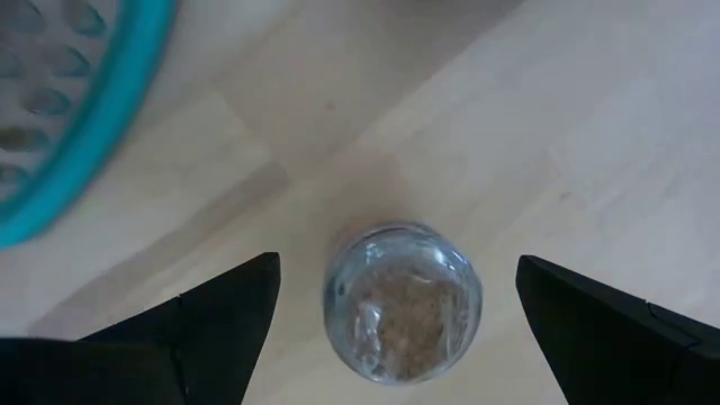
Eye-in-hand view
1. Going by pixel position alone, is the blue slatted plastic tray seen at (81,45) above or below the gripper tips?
above
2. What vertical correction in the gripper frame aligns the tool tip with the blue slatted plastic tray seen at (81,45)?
up by 6.4 centimeters
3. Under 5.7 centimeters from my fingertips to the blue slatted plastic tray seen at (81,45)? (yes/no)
no
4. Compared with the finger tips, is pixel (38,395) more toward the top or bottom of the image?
bottom
